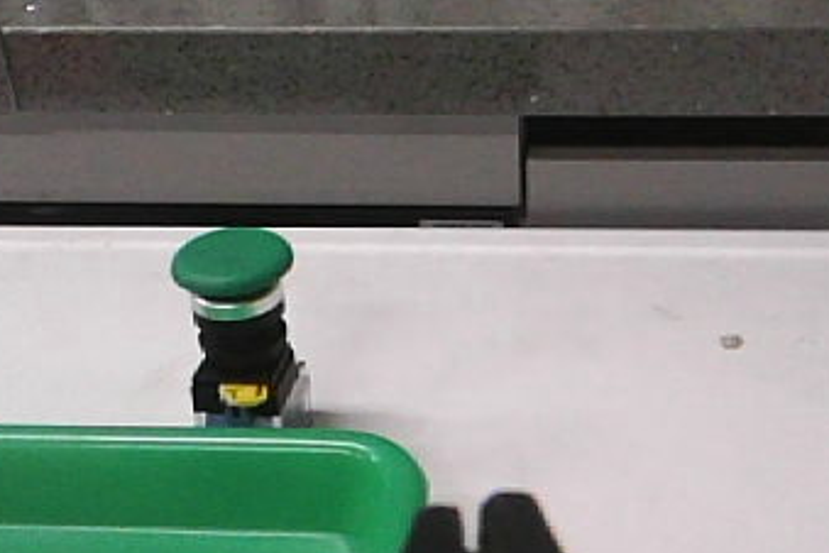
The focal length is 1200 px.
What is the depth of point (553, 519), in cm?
38.1
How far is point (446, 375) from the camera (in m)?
0.453
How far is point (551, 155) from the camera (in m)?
0.546
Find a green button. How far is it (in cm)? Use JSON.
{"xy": [223, 265], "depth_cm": 37.5}
